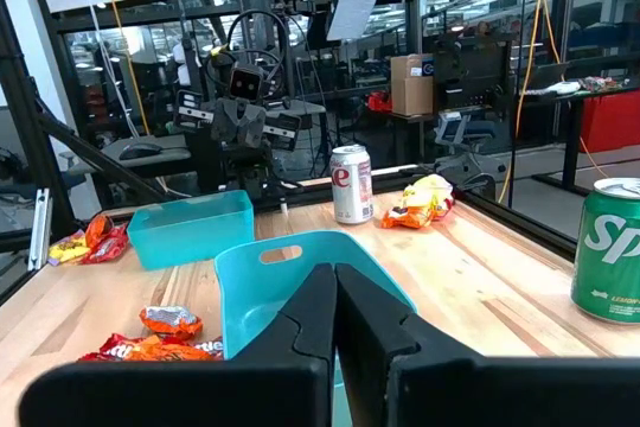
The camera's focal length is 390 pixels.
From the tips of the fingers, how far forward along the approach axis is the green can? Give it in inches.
7.6 inches.
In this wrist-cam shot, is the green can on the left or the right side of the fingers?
Right.
